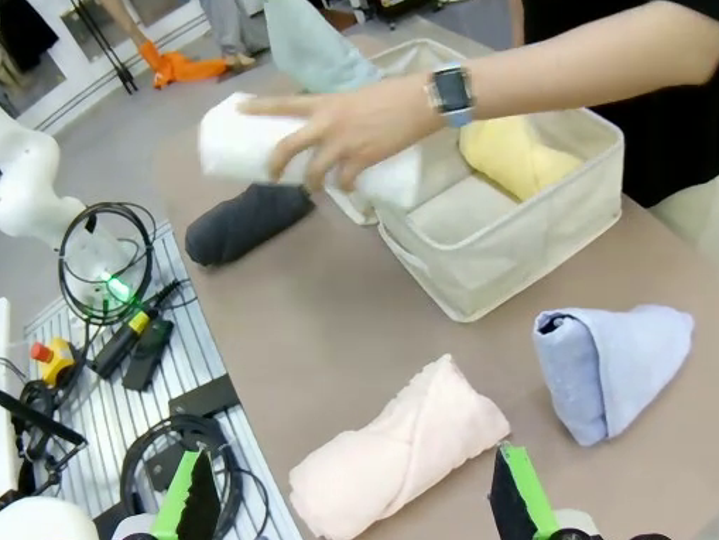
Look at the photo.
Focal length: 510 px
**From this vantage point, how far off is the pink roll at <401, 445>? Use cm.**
46.0 cm

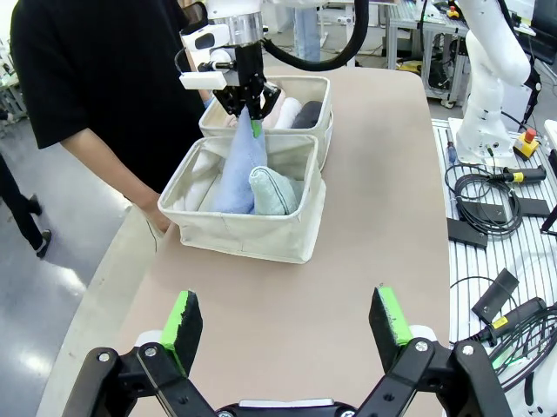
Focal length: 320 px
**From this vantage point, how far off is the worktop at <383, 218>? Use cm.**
62.2 cm

